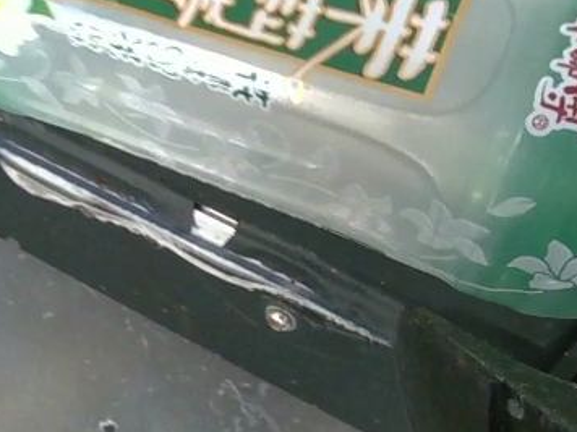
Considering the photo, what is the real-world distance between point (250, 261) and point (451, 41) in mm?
144

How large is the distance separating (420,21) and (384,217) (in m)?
0.04

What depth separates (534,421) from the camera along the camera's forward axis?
89mm

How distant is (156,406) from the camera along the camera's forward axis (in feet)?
1.17

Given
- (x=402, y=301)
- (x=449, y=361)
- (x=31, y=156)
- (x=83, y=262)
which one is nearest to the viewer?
(x=449, y=361)

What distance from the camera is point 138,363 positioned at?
1.105ft

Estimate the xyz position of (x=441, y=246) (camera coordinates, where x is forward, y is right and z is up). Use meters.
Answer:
(0.132, 0.028, -0.006)

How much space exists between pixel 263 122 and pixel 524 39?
0.05 metres

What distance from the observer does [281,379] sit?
0.29m

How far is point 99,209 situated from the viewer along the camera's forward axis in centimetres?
27.1

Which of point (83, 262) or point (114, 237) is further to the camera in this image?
point (83, 262)

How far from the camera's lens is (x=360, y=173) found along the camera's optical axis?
130 millimetres

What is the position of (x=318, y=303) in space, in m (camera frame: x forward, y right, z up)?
(0.250, 0.010, -0.031)

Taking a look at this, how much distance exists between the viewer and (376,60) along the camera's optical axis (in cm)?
12.5

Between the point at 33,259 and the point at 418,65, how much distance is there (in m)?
0.25

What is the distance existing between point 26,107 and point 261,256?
113 mm

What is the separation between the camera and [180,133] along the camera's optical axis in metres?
0.14

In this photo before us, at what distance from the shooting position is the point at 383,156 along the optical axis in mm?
127

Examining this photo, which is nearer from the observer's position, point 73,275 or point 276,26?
point 276,26

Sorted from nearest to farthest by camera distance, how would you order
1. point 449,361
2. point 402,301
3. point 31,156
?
point 449,361 → point 402,301 → point 31,156

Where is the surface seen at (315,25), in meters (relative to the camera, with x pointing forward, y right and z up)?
(0.127, 0.004, 0.034)

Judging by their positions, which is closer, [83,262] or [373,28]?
[373,28]
